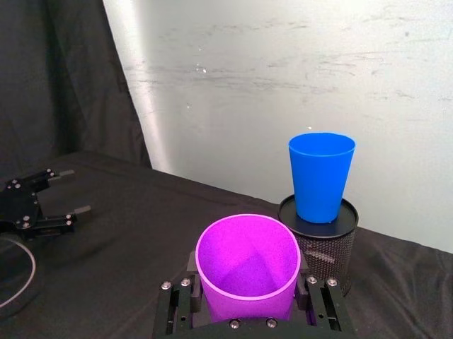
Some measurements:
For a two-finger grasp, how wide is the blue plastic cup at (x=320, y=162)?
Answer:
5.0 centimetres
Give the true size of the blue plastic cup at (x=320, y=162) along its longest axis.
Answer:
9.5 centimetres
